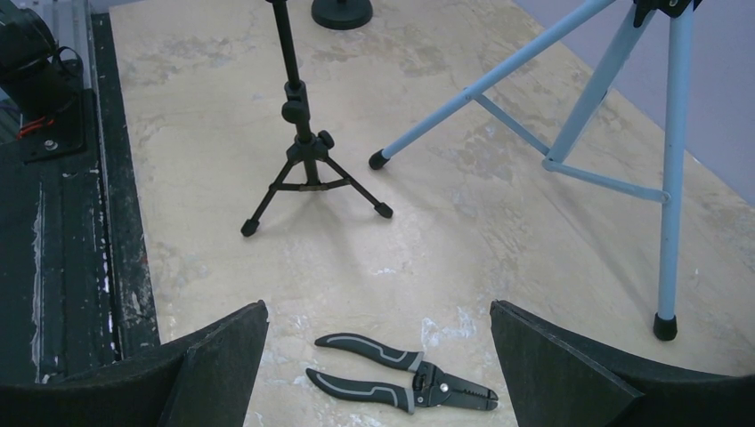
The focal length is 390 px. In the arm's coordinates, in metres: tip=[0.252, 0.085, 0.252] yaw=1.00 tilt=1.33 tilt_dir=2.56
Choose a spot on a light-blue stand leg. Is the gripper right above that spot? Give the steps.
Light-blue stand leg: pixel (680, 35)
Where the gripper would land: (371, 407)
Offset right in the picture ≈ 0.224 m
Offset up in the picture ≈ 0.215 m
Picture right, in the arm's axes = (cos(yaw), sin(yaw)) = (cos(1.00), sin(1.00)) = (0.540, 0.841)
Picture up, in the arm's axes = (-sin(yaw), cos(yaw)) = (-0.841, 0.540)
Move = offset right × picture right + offset up × picture up = 0.224 × (0.540, 0.841) + 0.215 × (-0.841, 0.540) = (-0.060, 0.304) m
Target = tip + move = (0.252, 0.085) + (-0.060, 0.304) = (0.192, 0.389) m
Distance to move = √((-0.060)² + 0.304²) = 0.310 m
Lined up (within 0.02 m)? 0.310 ≥ 0.02, so no
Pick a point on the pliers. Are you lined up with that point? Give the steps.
Pliers: pixel (439, 389)
Where the gripper would land: (371, 407)
Offset right in the picture ≈ 0.061 m
Offset up in the picture ≈ 0.014 m
Picture right, in the arm's axes = (cos(yaw), sin(yaw)) = (cos(1.00), sin(1.00)) = (0.540, 0.841)
Picture up, in the arm's axes = (-sin(yaw), cos(yaw)) = (-0.841, 0.540)
Move = offset right × picture right + offset up × picture up = 0.061 × (0.540, 0.841) + 0.014 × (-0.841, 0.540) = (0.021, 0.059) m
Target = tip + move = (0.252, 0.085) + (0.021, 0.059) = (0.273, 0.144) m
Distance to move = √(0.021² + 0.059²) = 0.063 m
Lined up (within 0.02 m)? 0.063 ≥ 0.02, so no
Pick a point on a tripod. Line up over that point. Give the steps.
Tripod: pixel (307, 151)
Where the gripper would land: (371, 407)
Offset right in the picture ≈ -0.069 m
Offset up in the picture ≈ 0.229 m
Picture right, in the arm's axes = (cos(yaw), sin(yaw)) = (cos(1.00), sin(1.00)) = (0.540, 0.841)
Picture up, in the arm's axes = (-sin(yaw), cos(yaw)) = (-0.841, 0.540)
Move = offset right × picture right + offset up × picture up = -0.069 × (0.540, 0.841) + 0.229 × (-0.841, 0.540) = (-0.230, 0.066) m
Target = tip + move = (0.252, 0.085) + (-0.230, 0.066) = (0.022, 0.151) m
Distance to move = √((-0.230)² + 0.066²) = 0.239 m
Lined up already (within 0.02 m)? 0.239 ≥ 0.02, so no
